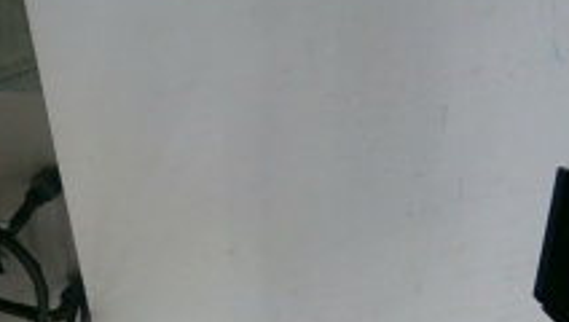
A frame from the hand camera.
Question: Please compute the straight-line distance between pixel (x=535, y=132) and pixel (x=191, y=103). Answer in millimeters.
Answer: 215 millimeters

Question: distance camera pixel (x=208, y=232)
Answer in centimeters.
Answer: 37.7 centimeters

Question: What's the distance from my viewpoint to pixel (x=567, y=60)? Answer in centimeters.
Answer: 37.5 centimeters

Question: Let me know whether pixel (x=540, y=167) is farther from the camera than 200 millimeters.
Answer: Yep

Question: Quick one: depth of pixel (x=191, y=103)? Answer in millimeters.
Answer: 343 millimeters

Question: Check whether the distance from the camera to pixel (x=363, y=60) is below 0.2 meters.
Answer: Nope

